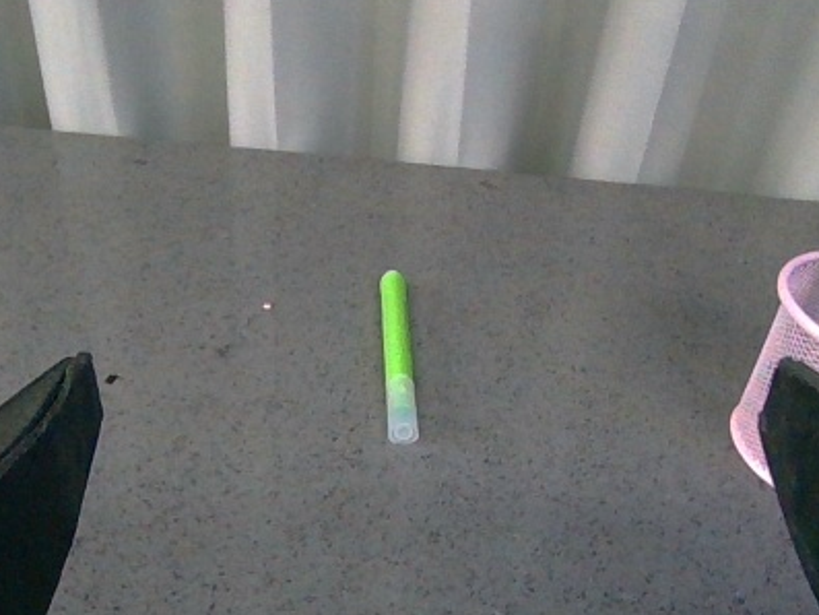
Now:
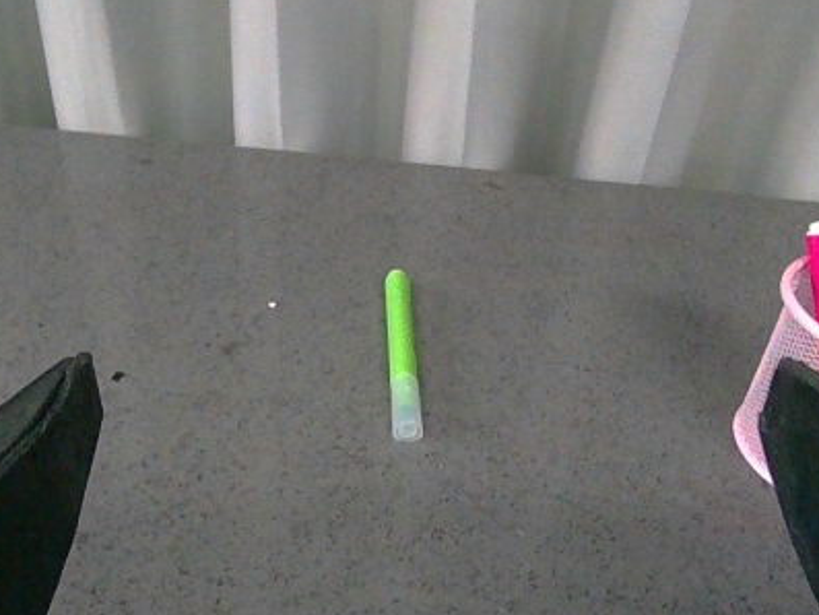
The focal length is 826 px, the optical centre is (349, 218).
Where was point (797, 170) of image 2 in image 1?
[794, 168]
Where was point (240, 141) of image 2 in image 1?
[234, 141]
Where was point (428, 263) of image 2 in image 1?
[423, 263]
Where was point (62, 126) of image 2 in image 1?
[56, 127]
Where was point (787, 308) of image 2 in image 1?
[783, 307]
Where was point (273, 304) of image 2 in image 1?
[267, 305]
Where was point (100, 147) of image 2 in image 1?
[93, 148]
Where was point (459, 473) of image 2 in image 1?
[454, 475]
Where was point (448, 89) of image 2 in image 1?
[444, 89]
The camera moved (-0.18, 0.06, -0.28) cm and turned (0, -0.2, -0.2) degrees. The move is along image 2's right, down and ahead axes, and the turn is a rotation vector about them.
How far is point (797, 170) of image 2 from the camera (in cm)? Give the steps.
Match in image 1: (794, 168)
Lens distortion: small
Corrected for the turn = (794, 168) rotated by (0, 0.2, 0.2) degrees = (798, 169)
Shift in x = 798 - 797 = 1 px, too small to triangulate
Estimated depth ~ 67.5 cm
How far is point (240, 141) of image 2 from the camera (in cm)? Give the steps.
Match in image 1: (234, 141)
Lens distortion: small
Corrected for the turn = (234, 141) rotated by (0, 0.2, 0.2) degrees = (237, 141)
Shift in x = 237 - 240 = -3 px, too small to triangulate
Estimated depth ~ 71.5 cm
